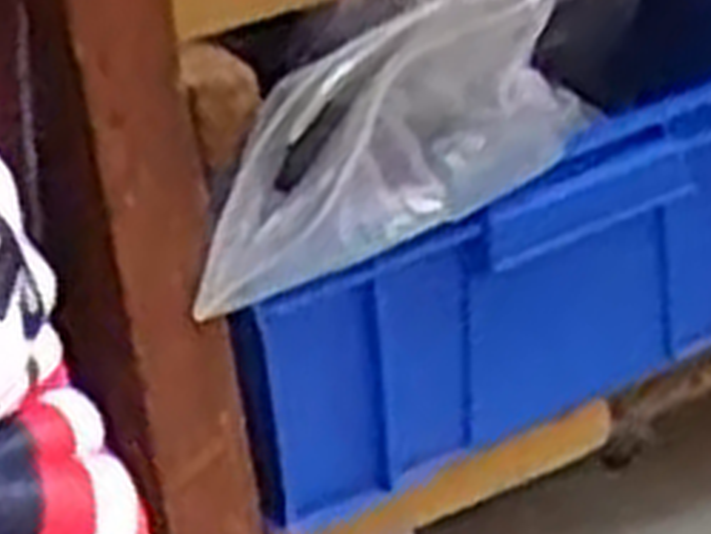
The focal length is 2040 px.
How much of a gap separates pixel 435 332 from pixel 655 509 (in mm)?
334

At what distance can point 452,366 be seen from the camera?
894mm

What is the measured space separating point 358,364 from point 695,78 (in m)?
0.242

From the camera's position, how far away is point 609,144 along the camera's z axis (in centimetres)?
92.6

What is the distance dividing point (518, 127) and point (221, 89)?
5.18 inches

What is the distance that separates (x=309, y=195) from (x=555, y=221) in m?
0.167

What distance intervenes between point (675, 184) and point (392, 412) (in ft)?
0.586

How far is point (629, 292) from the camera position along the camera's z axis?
962 mm

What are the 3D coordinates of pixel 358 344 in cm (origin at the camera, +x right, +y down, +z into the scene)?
(0.1, 3.3, 86.9)

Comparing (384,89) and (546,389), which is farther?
(546,389)

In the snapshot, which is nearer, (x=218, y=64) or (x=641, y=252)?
(x=218, y=64)

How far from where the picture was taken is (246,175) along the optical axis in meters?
0.791

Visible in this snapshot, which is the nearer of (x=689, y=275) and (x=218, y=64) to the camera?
(x=218, y=64)

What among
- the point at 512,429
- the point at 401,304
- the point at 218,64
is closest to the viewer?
the point at 218,64

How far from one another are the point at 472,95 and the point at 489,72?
0.038ft

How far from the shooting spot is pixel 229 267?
78.8 cm

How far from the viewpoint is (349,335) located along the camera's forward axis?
34.17 inches

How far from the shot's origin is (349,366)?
2.862 feet

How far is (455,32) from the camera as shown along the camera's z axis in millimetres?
805

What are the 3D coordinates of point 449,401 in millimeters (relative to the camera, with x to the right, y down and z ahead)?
(41, 59, 900)

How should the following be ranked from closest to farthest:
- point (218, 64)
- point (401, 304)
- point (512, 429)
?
point (218, 64) < point (401, 304) < point (512, 429)

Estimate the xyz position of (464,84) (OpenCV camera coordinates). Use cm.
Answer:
(4.4, -7.4, 83.7)

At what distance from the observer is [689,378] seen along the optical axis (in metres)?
1.003
